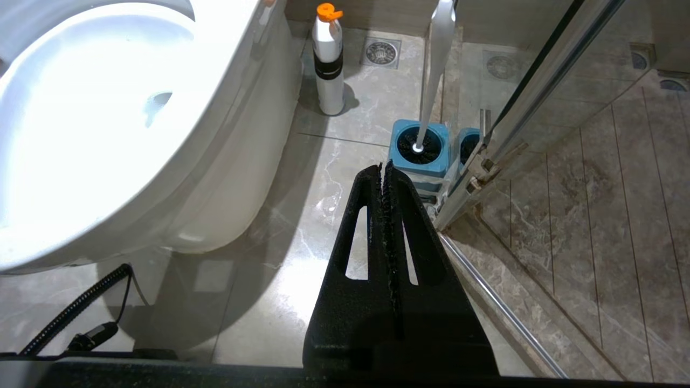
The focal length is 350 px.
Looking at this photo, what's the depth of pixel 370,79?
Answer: 88.5 centimeters
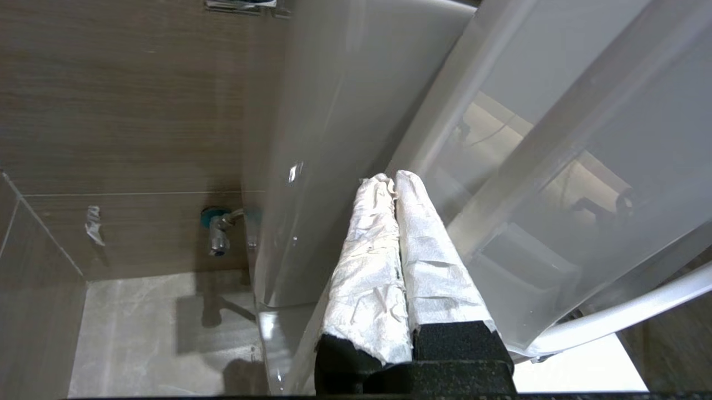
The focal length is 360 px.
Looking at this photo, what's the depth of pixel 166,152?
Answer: 48.6 centimeters
